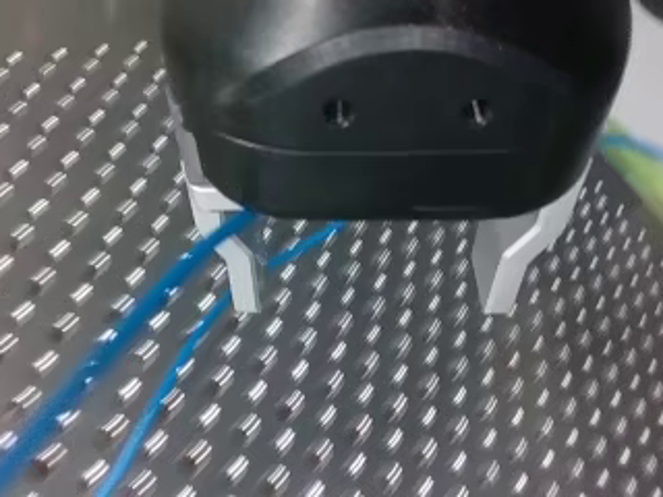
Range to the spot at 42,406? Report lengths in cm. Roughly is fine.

20

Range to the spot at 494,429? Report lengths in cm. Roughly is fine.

26

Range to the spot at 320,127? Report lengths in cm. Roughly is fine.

8

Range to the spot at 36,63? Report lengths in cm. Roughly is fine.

28

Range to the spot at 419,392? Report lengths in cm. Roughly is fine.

26

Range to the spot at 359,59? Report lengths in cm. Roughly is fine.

7

